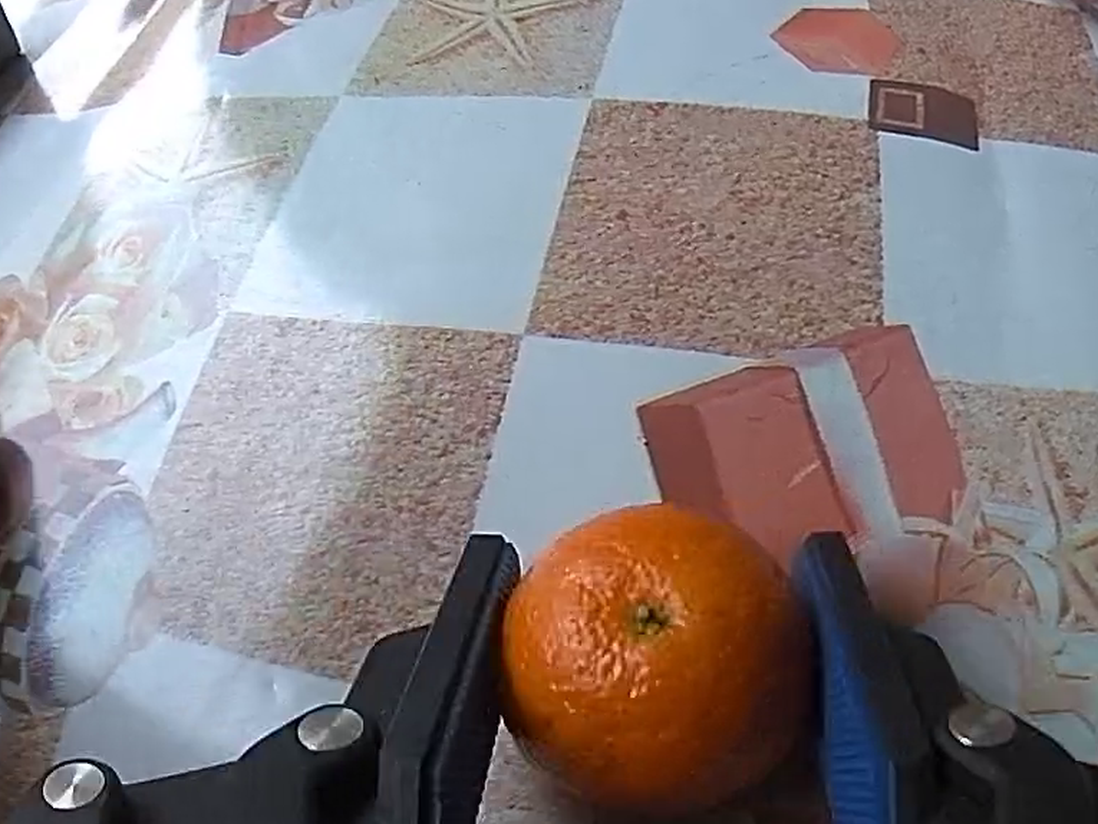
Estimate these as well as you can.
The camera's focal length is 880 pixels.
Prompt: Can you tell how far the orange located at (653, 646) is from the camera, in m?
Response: 0.092

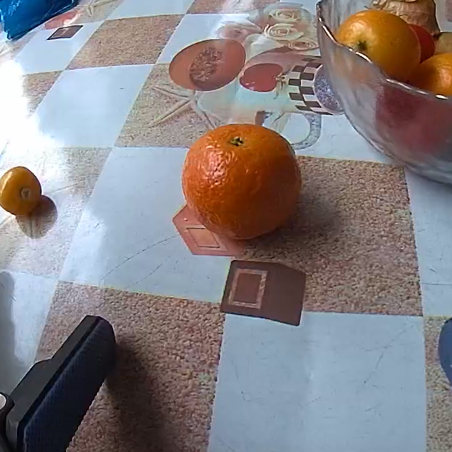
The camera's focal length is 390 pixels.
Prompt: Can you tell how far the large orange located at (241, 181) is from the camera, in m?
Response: 0.111

